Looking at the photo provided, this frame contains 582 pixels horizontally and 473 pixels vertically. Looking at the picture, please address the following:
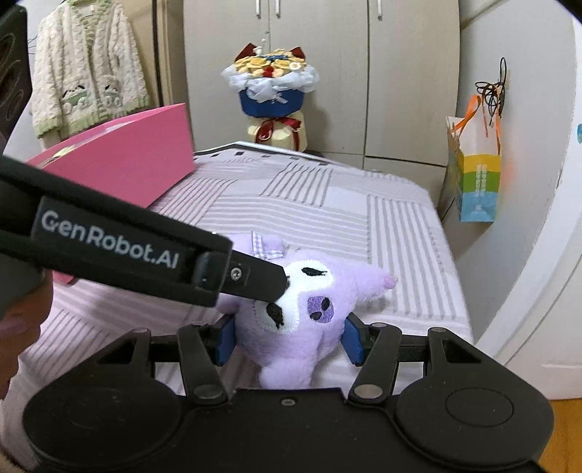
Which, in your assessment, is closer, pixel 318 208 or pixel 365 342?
pixel 365 342

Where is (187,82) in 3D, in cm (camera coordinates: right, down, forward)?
(-41.1, -70.3, 90.0)

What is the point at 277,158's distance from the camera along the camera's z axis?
472mm

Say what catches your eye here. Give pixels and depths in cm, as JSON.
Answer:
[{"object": "flower bouquet", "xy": [273, 95], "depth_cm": 66.2}, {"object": "pink box", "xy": [127, 160], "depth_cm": 26.1}, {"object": "fluffy cardigan", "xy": [87, 73], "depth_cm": 68.4}, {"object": "colourful gift bag", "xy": [477, 186], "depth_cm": 52.0}]

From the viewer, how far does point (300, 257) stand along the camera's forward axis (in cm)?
14.6

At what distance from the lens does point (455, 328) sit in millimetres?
174

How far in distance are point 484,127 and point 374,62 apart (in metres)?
0.480

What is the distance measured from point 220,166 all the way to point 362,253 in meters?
0.297

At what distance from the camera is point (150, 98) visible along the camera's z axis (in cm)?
104.3

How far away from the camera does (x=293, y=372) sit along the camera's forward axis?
0.121m

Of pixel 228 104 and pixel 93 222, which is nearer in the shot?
pixel 93 222

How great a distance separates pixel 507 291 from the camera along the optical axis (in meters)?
0.451

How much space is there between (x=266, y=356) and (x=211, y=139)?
43.41 inches

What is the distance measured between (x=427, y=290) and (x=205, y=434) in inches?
8.39

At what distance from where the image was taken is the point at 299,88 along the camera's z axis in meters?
0.678

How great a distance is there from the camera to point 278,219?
28.5cm

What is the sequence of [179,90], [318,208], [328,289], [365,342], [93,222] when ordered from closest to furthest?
[93,222] < [365,342] < [328,289] < [318,208] < [179,90]

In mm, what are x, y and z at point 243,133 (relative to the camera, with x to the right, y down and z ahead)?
(-176, -479, 1009)
